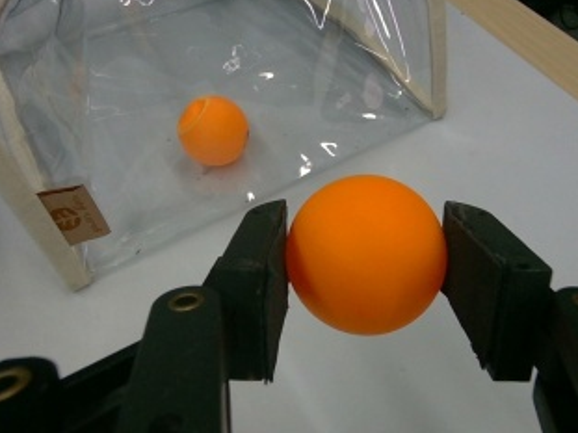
The brown label near <67, 203> appears at a camera distance of 0.172m.
Side to side, the width of the brown label near <67, 203> is about 0.019m.
The distance between the lens and the orange ping-pong ball near <367, 251> is 0.073m.
